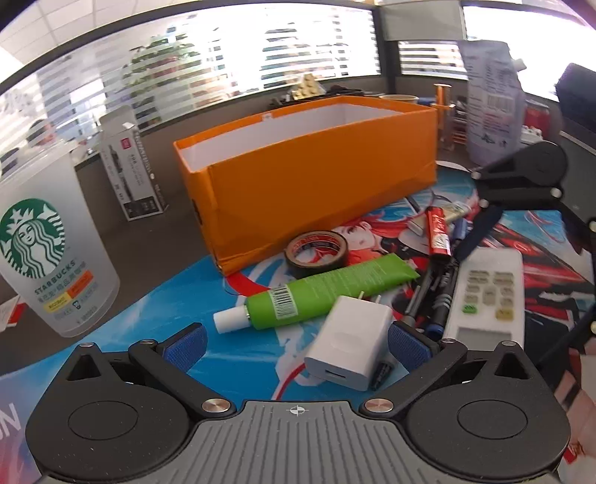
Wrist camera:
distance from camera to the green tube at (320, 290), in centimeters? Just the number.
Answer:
20.1
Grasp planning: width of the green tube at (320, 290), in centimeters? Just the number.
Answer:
3.1
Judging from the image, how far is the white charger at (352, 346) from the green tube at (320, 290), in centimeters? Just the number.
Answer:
5.9
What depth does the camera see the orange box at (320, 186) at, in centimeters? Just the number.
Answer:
24.8
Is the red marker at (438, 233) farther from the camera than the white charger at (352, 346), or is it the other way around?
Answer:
red marker
